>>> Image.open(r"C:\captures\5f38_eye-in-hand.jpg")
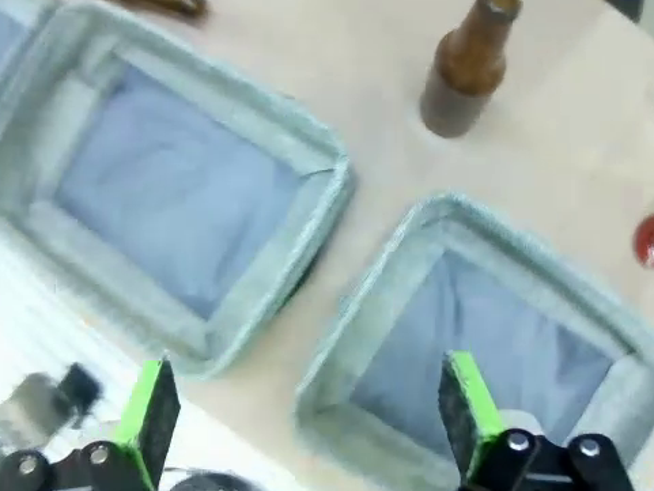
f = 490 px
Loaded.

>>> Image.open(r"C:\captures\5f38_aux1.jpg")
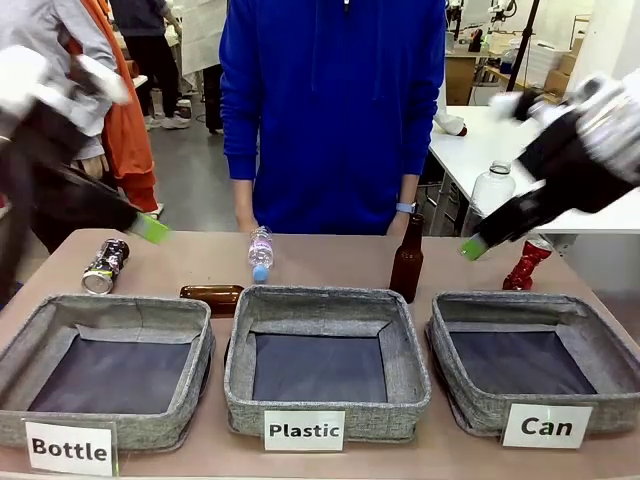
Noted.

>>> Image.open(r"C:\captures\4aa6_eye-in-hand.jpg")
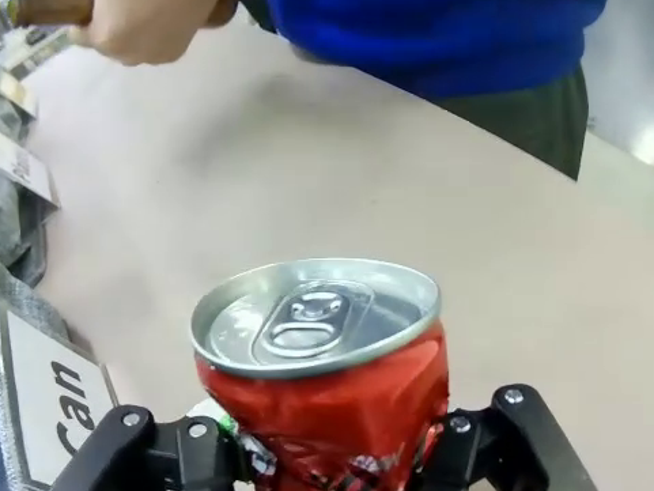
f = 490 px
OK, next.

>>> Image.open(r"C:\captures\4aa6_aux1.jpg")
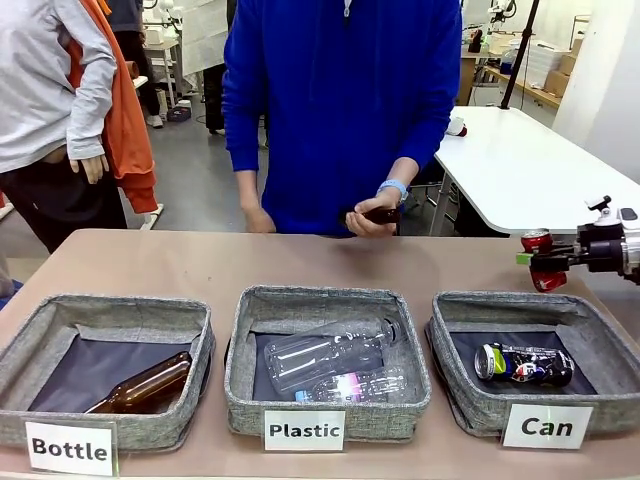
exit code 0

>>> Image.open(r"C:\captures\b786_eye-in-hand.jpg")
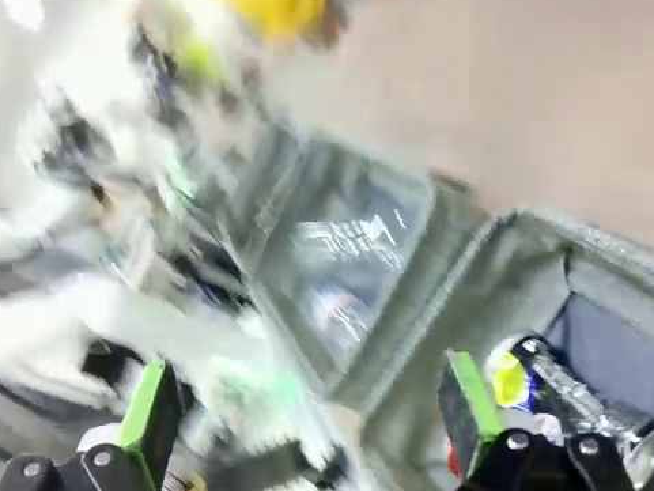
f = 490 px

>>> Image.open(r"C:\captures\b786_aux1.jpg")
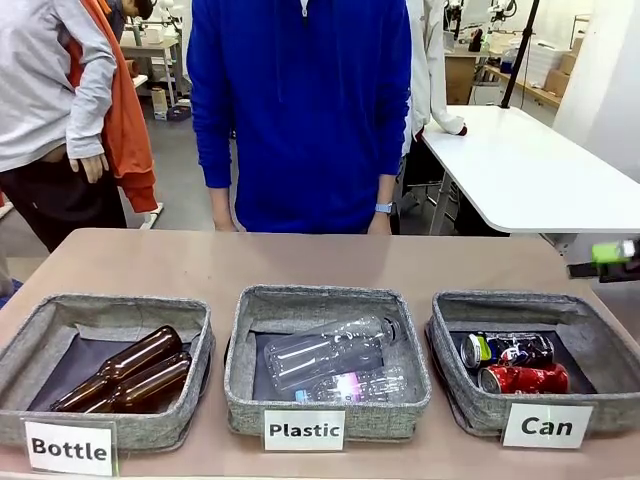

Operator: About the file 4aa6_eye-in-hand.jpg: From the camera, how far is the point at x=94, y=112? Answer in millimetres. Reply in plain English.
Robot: By my estimate, the point at x=94, y=112 is 578 mm from the camera.
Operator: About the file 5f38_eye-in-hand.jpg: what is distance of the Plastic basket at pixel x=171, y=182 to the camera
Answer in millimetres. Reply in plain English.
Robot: The Plastic basket at pixel x=171, y=182 appears at a camera distance of 438 mm.
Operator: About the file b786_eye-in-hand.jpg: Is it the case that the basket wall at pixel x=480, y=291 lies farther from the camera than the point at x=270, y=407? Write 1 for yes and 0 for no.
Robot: 0
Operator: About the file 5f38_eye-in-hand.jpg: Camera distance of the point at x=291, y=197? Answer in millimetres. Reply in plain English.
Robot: Relative to the camera, the point at x=291, y=197 sits at a depth of 429 mm.
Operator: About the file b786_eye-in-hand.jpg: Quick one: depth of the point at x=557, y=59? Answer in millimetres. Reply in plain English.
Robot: The depth at the point at x=557, y=59 is 460 mm.
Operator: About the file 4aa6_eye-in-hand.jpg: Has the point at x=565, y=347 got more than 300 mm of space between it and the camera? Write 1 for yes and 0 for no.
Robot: 0
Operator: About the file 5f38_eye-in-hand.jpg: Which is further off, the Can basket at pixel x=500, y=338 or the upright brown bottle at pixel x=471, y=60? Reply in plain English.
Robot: Of the Can basket at pixel x=500, y=338 and the upright brown bottle at pixel x=471, y=60, the more distant from the viewpoint is the Can basket.
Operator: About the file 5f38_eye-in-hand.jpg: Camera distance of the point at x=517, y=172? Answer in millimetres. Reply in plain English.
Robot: In camera coordinates, the point at x=517, y=172 has a depth of 429 mm.
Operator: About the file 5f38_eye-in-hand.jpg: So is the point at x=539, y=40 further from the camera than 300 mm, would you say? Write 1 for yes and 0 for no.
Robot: 1
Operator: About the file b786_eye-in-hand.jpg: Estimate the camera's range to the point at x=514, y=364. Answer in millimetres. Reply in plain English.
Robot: The camera sees the point at x=514, y=364 at a depth of 308 mm.
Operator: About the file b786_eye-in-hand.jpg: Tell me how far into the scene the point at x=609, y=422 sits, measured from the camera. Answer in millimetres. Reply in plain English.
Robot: The range from the camera to the point at x=609, y=422 is 250 mm.
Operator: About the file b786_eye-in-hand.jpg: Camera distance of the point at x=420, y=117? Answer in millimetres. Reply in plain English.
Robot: The depth at the point at x=420, y=117 is 647 mm.
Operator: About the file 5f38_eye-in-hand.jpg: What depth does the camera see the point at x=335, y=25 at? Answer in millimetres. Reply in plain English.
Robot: Looking through the camera, the point at x=335, y=25 is about 449 mm away.
